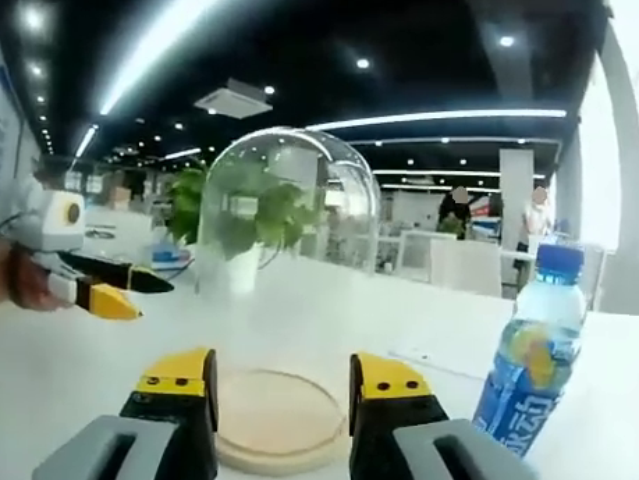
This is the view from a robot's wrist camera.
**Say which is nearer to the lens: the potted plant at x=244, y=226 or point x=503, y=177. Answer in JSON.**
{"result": "potted plant at x=244, y=226"}

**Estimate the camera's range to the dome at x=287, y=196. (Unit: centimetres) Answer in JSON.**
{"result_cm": 19.5}

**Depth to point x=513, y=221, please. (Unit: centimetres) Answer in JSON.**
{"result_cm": 360.9}

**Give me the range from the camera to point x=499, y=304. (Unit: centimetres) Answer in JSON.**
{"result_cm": 77.3}

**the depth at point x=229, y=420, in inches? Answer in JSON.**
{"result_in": 8.8}

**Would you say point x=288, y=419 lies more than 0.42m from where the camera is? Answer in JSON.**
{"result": false}

